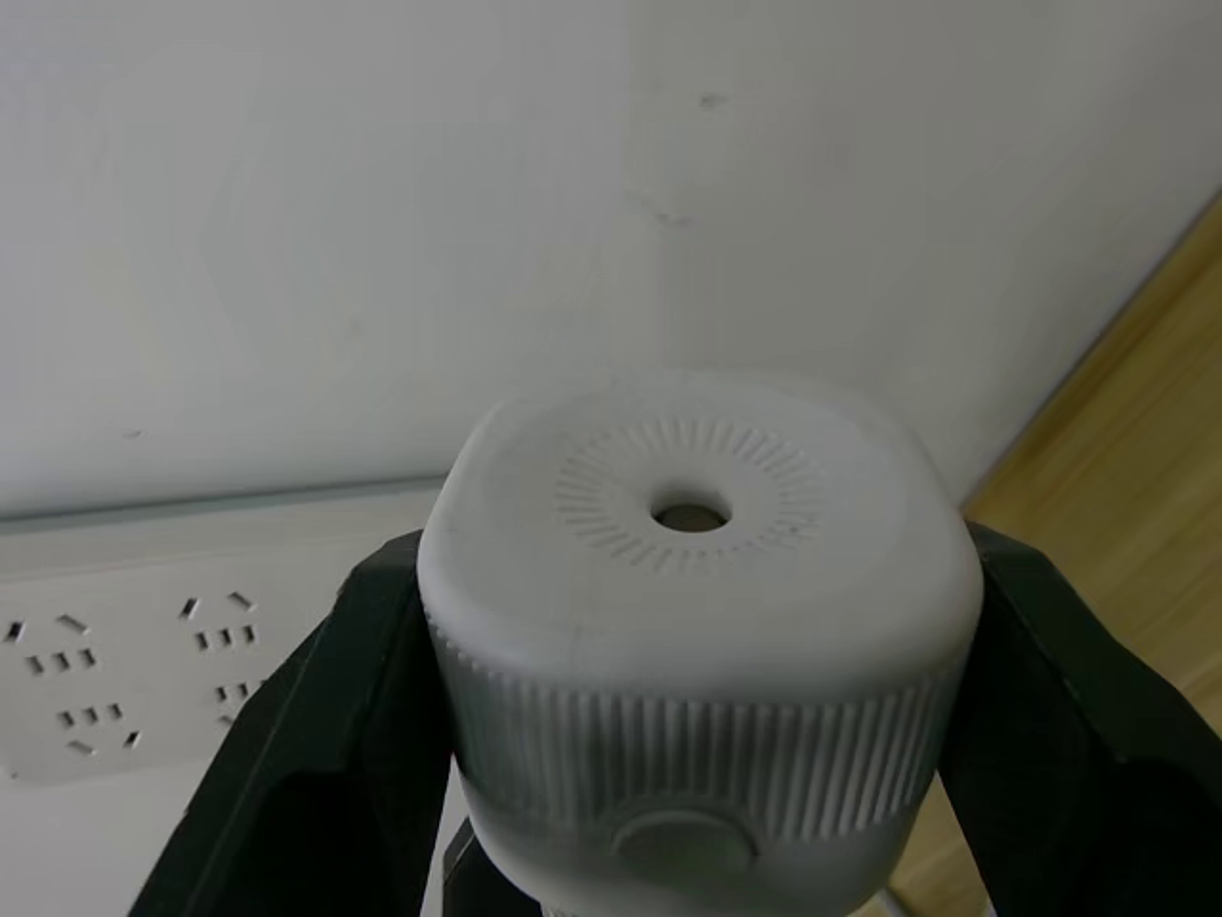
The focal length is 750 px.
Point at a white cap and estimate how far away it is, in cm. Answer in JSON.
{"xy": [701, 715], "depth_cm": 6.2}
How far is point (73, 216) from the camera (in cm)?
15.4
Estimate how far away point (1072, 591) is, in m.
0.071
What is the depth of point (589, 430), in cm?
8.9
